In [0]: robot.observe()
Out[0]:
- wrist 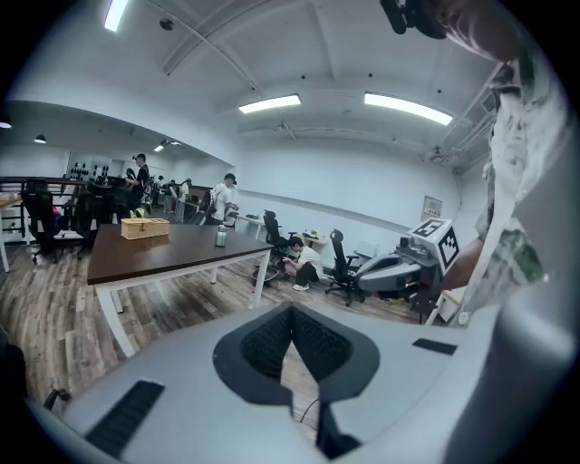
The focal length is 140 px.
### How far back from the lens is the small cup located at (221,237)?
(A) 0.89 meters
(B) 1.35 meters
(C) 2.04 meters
(A)

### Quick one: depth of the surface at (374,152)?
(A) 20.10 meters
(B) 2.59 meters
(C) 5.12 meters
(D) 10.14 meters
(B)

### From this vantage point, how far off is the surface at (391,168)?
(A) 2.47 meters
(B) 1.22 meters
(A)

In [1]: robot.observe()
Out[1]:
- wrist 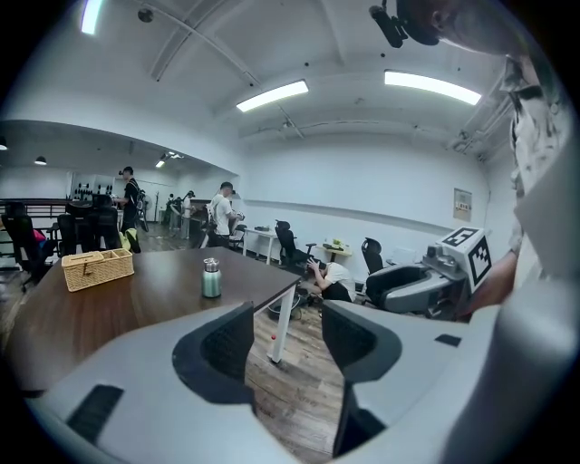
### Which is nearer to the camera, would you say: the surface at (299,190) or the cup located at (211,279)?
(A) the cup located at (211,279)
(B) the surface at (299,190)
(A)

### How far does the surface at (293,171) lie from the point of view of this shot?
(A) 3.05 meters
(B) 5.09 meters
(A)

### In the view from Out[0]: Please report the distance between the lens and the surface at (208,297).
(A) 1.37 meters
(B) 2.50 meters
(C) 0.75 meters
(A)

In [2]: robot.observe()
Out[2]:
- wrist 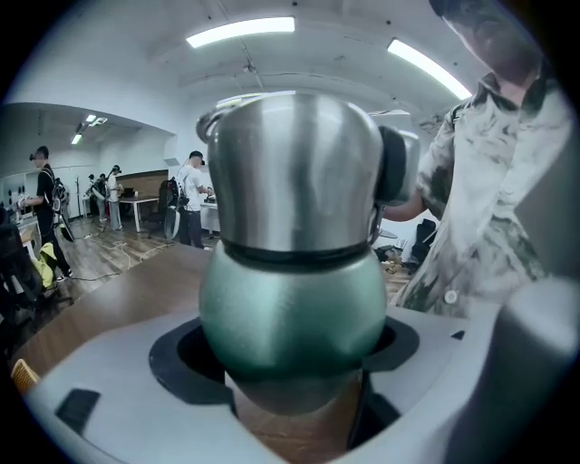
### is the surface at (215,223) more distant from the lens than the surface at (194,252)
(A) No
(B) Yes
(B)

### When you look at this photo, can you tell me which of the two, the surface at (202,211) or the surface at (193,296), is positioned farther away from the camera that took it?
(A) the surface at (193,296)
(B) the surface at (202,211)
(B)

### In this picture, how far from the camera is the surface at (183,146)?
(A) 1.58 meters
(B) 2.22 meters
(B)

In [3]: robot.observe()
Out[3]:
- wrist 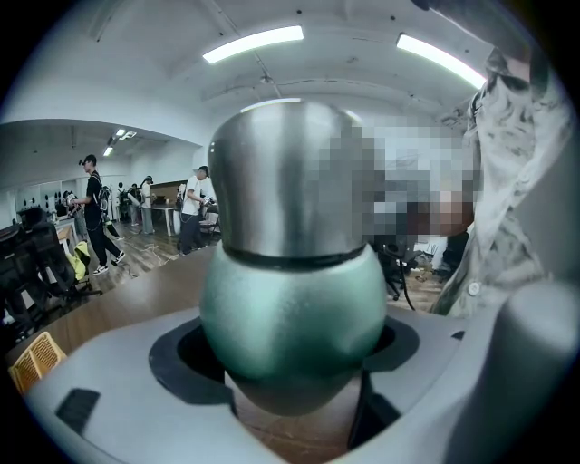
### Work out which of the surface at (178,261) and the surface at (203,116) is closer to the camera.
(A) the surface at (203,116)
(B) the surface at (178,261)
(B)

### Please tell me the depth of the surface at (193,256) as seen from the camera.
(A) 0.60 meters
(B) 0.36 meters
(A)

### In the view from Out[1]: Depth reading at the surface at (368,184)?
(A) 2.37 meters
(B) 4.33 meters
(A)

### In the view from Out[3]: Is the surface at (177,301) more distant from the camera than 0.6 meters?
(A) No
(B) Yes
(A)

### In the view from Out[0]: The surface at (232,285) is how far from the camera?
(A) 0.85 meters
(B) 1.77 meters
(B)

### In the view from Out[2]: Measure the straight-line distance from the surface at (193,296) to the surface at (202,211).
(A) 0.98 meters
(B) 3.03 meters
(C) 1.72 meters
(B)

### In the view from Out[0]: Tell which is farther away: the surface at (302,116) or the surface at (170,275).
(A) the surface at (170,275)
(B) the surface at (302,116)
(B)

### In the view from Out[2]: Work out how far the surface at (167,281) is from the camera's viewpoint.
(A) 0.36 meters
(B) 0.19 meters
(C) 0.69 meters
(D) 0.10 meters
(A)

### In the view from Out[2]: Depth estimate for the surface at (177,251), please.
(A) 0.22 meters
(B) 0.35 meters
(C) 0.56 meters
(C)

